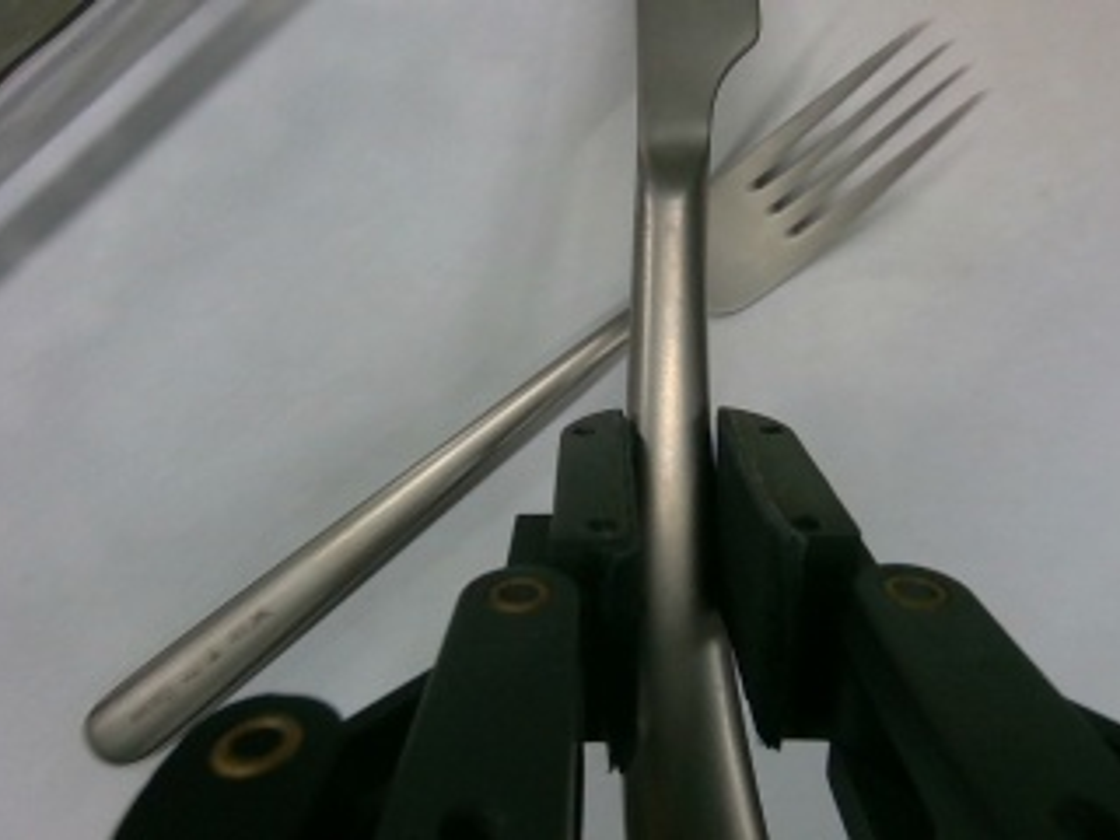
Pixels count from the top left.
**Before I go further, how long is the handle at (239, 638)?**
4.4 in, roughly.

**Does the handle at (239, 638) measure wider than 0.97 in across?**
No.

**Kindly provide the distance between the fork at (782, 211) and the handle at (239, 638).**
Just about 5.1 in.

